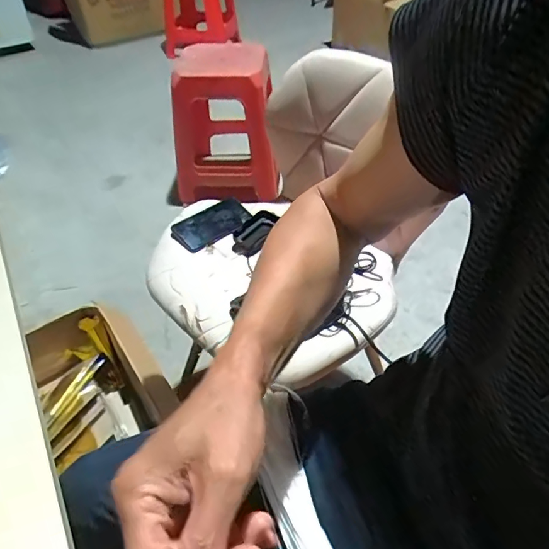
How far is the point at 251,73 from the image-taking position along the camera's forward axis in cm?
142.1

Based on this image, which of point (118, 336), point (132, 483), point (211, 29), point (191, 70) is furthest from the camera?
point (211, 29)

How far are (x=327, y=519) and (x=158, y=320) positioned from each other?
0.979 m

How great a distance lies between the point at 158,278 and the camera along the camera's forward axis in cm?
84.0

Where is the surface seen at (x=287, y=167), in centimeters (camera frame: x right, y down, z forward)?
(2.7, -22.3, 96.5)

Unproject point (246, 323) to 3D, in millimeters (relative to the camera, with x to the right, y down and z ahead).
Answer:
(-20, 35, 328)

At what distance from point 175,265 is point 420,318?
2.436 ft

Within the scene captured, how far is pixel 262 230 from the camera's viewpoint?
92.7 centimetres

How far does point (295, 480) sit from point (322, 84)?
67.7 cm

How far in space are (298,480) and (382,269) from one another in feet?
1.586

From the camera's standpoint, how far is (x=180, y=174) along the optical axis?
64.88 inches

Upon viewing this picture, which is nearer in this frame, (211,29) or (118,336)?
(118,336)

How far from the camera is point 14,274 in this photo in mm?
1562

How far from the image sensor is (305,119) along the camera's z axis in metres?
0.895

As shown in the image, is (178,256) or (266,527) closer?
(266,527)

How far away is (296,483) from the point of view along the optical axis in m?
0.443

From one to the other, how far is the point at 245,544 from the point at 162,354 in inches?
42.10

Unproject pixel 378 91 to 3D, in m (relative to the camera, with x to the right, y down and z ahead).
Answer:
(0.185, -0.327, 0.829)

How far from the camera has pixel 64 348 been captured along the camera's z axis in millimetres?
1181

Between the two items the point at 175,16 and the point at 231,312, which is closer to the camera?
the point at 231,312

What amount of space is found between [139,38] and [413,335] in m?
2.196

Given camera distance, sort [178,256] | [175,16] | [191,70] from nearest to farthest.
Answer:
[178,256] → [191,70] → [175,16]

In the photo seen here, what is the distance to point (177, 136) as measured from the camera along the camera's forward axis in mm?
1524
